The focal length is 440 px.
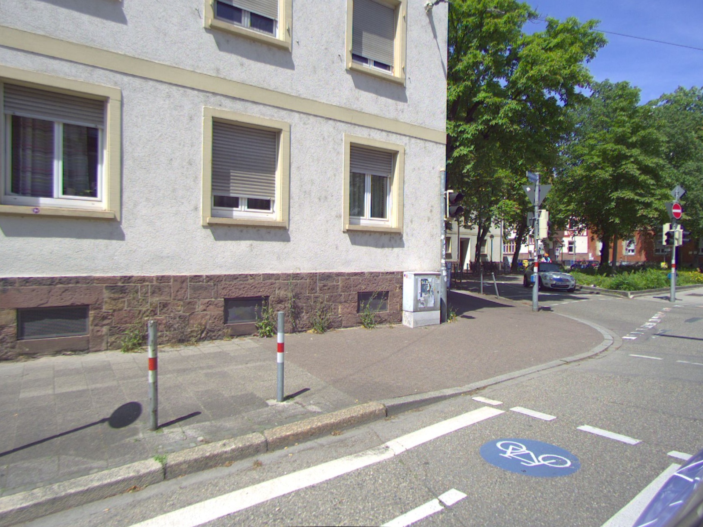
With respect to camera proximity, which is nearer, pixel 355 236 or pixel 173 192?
pixel 173 192

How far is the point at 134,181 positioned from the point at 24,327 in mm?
2334

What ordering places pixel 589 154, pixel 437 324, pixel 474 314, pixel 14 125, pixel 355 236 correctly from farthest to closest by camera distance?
pixel 589 154
pixel 474 314
pixel 437 324
pixel 355 236
pixel 14 125

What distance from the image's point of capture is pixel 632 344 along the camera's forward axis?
28.0 ft

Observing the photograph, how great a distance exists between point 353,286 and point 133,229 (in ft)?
13.1

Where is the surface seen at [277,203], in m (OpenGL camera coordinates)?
(-1.31, 1.01, -7.65)

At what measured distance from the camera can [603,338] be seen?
30.3 ft

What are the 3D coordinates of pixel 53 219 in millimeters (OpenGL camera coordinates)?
(-3959, 564, -5662)

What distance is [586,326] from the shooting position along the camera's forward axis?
1083 cm

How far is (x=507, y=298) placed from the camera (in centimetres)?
1667

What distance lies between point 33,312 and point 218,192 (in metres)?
3.05

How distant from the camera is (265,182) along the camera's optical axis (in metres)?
7.57

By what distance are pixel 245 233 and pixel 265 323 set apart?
4.91 ft

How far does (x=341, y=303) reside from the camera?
8290 millimetres

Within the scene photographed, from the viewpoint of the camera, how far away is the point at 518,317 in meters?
11.4

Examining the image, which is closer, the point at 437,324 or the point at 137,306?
the point at 137,306

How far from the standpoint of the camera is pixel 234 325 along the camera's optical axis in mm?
7060

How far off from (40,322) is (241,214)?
10.6 feet

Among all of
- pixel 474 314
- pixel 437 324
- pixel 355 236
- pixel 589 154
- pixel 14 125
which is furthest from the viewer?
pixel 589 154

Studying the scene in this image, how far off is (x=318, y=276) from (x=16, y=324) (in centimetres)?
449

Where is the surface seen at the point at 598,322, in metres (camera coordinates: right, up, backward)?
(6.46, -1.48, -11.67)

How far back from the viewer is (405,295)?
910 cm

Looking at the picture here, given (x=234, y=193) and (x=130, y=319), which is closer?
(x=130, y=319)
